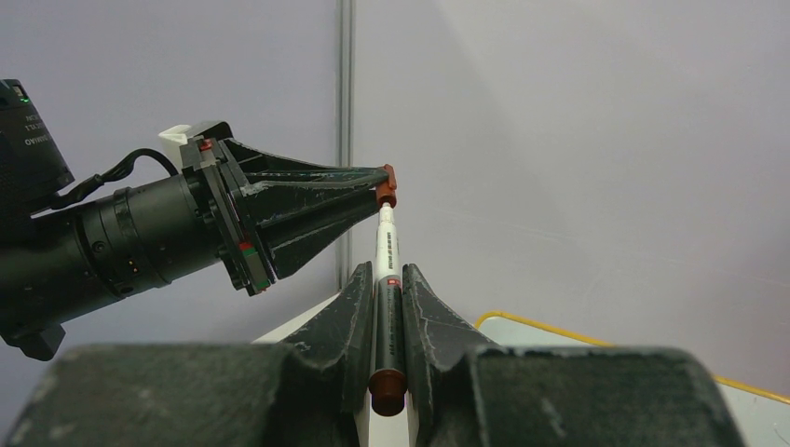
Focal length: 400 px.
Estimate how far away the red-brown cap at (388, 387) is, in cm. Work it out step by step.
True size: about 1.1 cm
Opposite edges: (388, 370), (388, 415)
Apparent size = 415 - 370 = 45 px
Distance = focal length * true size / apparent size = 400 * 1.1 / 45 = 9.8 cm
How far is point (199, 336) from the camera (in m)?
0.745
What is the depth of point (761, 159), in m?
0.563
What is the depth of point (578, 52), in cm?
65.3
